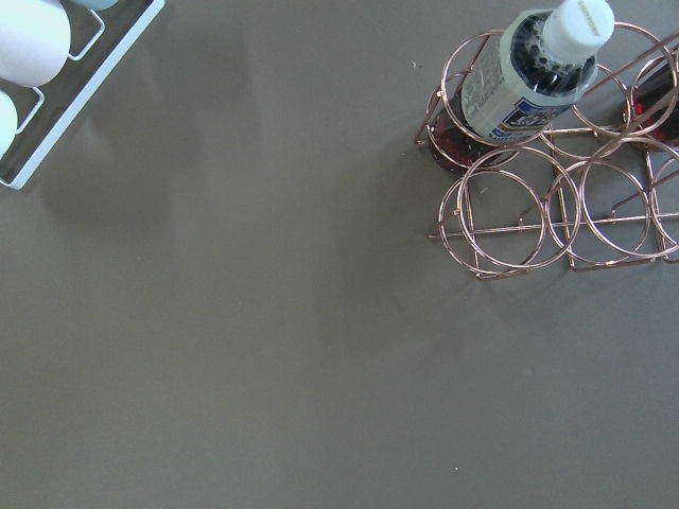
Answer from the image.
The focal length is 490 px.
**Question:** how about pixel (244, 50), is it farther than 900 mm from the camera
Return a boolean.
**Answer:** False

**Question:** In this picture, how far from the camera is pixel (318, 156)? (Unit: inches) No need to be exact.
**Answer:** 18 in

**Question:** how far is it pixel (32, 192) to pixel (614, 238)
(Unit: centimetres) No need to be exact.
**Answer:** 54 cm

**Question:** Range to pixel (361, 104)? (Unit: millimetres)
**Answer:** 467 mm

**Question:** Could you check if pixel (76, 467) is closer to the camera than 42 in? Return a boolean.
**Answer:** True

